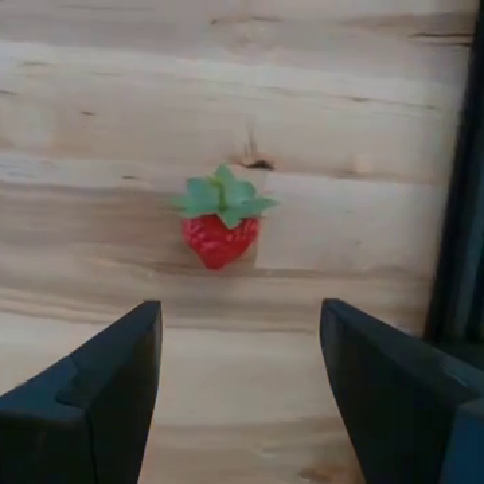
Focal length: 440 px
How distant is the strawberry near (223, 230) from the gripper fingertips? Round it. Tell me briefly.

3 in away.

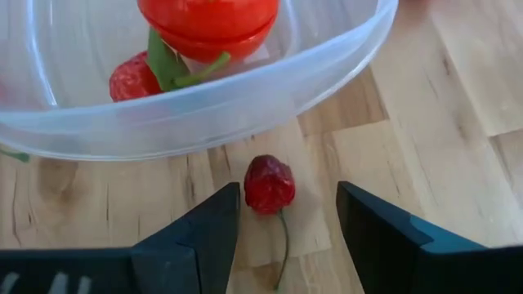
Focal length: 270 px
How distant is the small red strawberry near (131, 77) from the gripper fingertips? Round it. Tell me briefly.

3 in away.

